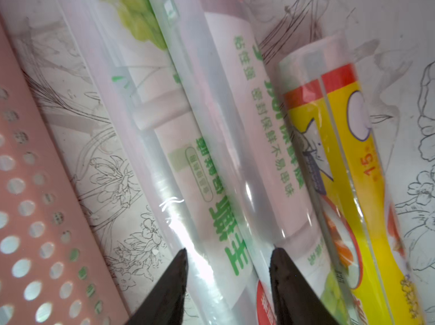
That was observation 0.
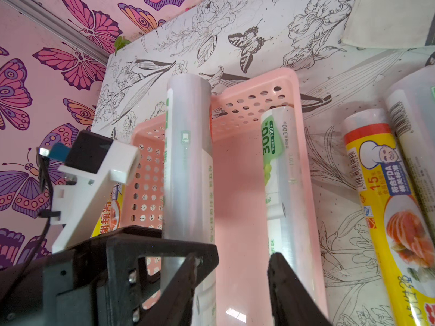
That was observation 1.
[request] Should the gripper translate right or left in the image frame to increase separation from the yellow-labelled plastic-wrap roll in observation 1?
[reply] left
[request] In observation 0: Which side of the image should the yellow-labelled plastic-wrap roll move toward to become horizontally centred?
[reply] left
